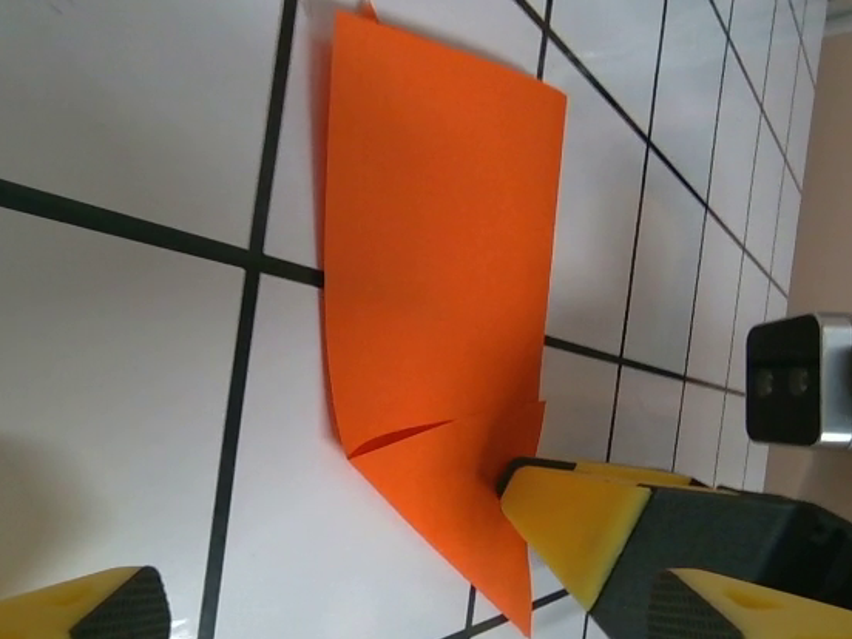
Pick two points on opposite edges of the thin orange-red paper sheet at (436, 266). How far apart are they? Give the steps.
Physical size ≈ 13.1 cm
Endpoints: (418, 530), (451, 48)
Apparent size = √((451 − 418)² + (530 − 48)²) = 483 px
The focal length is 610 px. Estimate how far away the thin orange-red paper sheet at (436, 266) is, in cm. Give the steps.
Distance from the camera = focal length × physical size ÷ apparent size = 610 × 13.1 ÷ 483 = 16.5 cm
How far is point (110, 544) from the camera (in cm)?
10.7
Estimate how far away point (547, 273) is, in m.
0.209
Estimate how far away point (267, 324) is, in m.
0.128
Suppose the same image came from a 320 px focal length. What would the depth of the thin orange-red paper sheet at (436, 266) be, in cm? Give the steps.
Distance from the camera = focal length × physical size ÷ apparent size = 320 × 13.1 ÷ 483 = 8.7 cm
